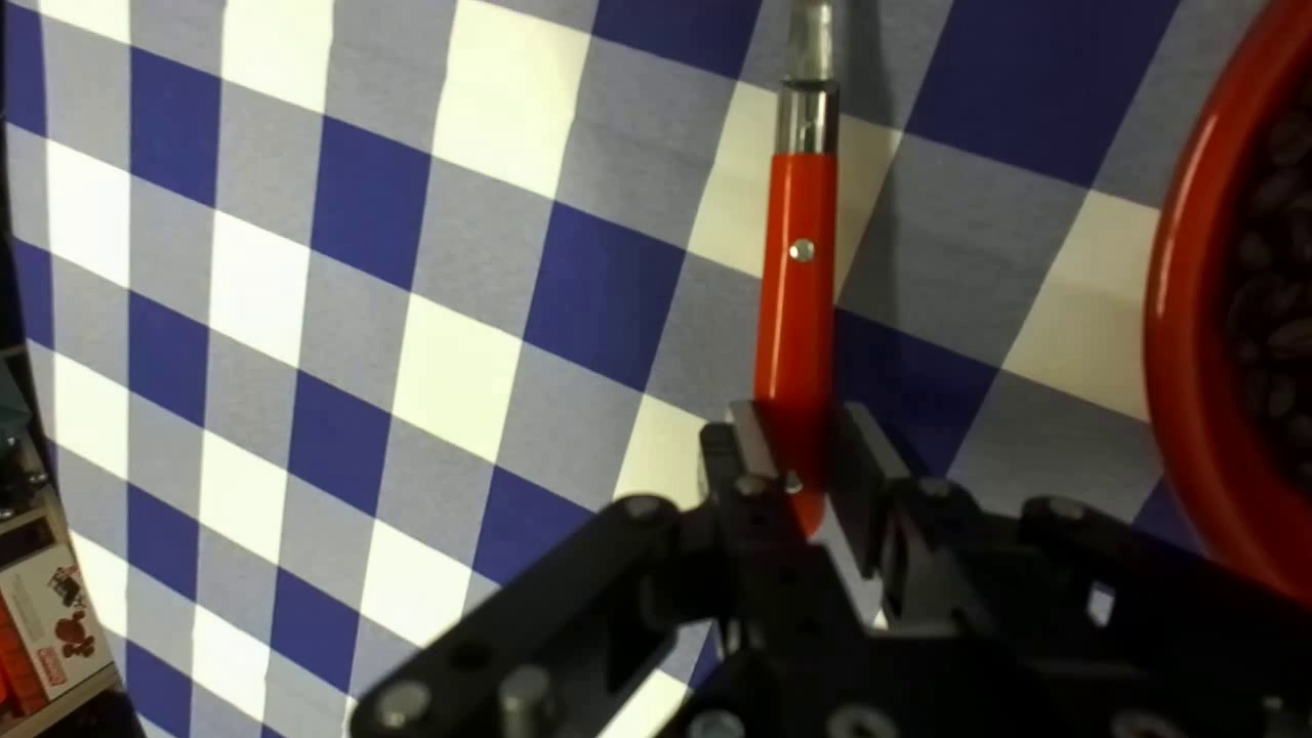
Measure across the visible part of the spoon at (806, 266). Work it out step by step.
Physical span ~ 1.5 cm
Edge pixels: (763, 265), (834, 267)
Span in the image = sqrt((834 - 763)**2 + (267 - 265)**2) = 71 px
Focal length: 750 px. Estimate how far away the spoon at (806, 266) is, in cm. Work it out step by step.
Depth = focal length * physical span / span in the image = 750 * 1.5 / 71 = 15.8 cm
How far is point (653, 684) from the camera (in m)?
0.248
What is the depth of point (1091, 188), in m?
0.163
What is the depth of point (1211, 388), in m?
0.121
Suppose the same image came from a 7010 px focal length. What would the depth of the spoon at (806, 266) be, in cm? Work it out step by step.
Depth = focal length * physical span / span in the image = 7010 * 1.5 / 71 = 148.1 cm
